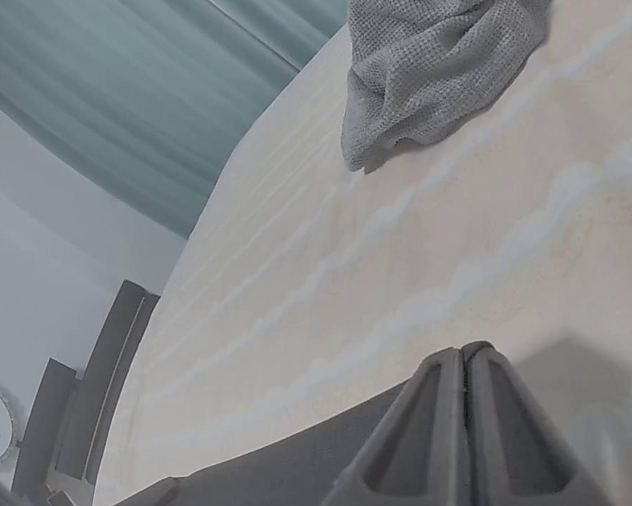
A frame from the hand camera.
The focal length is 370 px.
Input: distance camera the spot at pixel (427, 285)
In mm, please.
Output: Around 167mm.
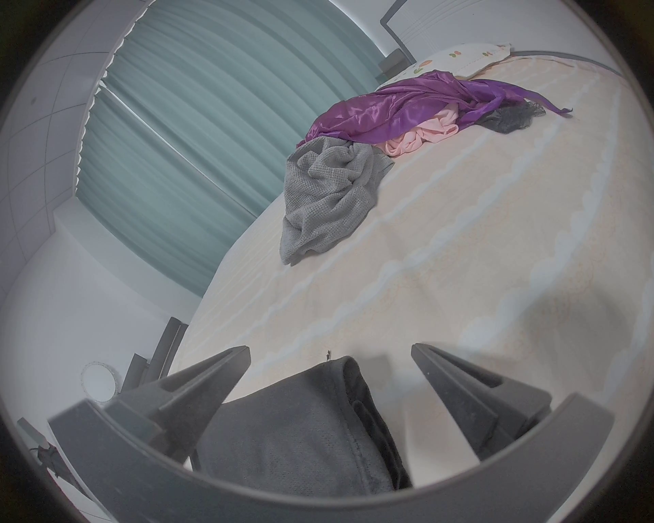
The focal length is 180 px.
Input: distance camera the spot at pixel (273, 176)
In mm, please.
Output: Around 1340mm.
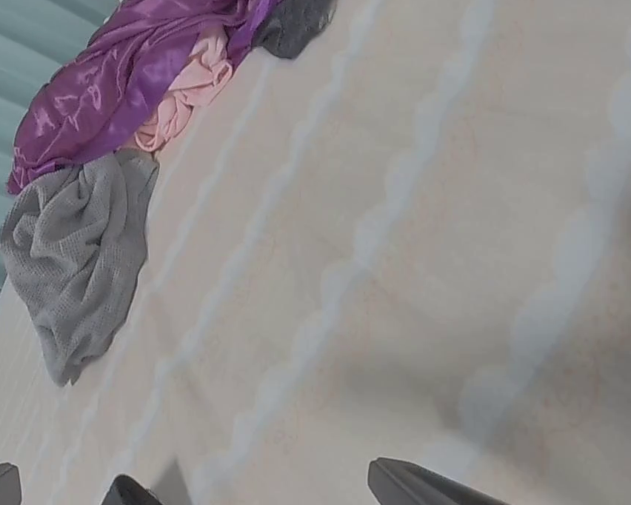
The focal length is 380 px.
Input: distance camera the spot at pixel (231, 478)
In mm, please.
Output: Around 165mm.
